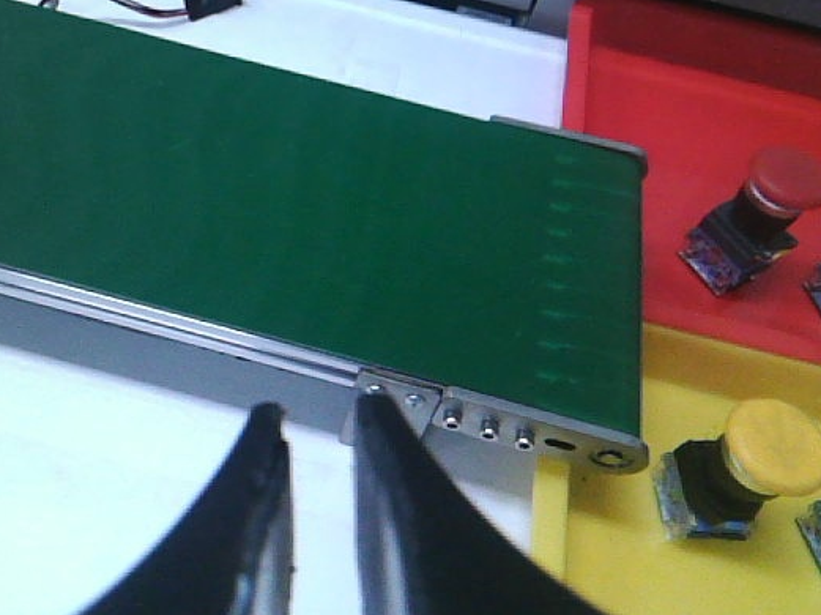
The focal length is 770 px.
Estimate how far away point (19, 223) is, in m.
0.320
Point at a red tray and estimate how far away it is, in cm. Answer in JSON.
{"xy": [703, 87], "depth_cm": 51.7}
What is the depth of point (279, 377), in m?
0.371
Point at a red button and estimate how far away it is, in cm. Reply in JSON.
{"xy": [787, 174], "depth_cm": 36.6}
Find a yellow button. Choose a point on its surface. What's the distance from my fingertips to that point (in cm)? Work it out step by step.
Where the fingertips would meet: at (335, 459), depth: about 11.7 cm
Yellow button: at (772, 453), depth: about 28.8 cm
Forward = object depth - fingertip depth = 28.8 - 11.7 = 17.1 cm
Right of the fingertips: about 16.5 cm
Down from the fingertips: about 4.4 cm
Total distance = sqrt(forward^2 + right^2 + down^2) = sqrt(17.1^2 + 16.5^2 + 4.4^2) = 24.2 cm
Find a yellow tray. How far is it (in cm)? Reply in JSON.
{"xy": [683, 592], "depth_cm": 32.7}
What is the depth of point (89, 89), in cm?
36.8
